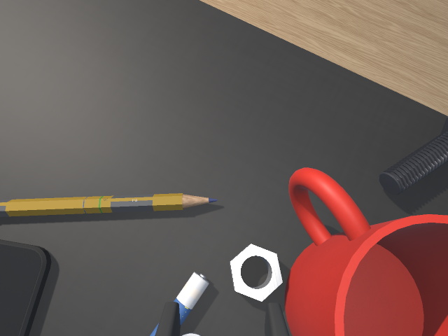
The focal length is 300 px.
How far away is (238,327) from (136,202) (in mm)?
90

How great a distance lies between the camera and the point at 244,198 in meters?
0.19

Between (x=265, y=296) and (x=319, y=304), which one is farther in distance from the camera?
(x=265, y=296)

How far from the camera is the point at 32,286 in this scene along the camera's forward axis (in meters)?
0.16

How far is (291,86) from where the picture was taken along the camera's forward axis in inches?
8.30

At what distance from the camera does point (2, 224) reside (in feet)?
0.59

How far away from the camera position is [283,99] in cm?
20.8

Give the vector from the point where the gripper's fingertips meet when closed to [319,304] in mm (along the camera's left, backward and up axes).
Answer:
(-37, -10, 0)

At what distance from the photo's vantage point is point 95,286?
6.69 inches

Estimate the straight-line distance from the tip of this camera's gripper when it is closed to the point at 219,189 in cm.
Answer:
9.2

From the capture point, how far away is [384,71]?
1.10 meters

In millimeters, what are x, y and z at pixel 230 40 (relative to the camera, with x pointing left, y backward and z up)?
(-4, -221, 93)

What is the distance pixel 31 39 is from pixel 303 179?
0.22 m

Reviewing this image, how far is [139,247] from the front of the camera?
177 mm

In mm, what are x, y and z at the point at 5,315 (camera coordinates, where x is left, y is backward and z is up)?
(114, -157, -77)

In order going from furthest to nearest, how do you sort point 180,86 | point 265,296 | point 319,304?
1. point 180,86
2. point 265,296
3. point 319,304

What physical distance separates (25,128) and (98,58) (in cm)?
6.9

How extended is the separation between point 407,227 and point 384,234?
0.087ft

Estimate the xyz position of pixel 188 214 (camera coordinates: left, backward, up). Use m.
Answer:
(0.022, -0.183, -0.028)

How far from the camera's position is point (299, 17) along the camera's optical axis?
45.84 inches

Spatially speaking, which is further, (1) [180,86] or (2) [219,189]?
(1) [180,86]

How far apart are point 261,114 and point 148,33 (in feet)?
0.34

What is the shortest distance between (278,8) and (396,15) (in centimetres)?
45.8

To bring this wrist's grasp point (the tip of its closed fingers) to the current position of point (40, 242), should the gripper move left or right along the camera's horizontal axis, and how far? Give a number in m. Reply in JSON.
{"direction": "left", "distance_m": 0.106}

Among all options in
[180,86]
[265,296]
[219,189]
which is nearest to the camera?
[265,296]
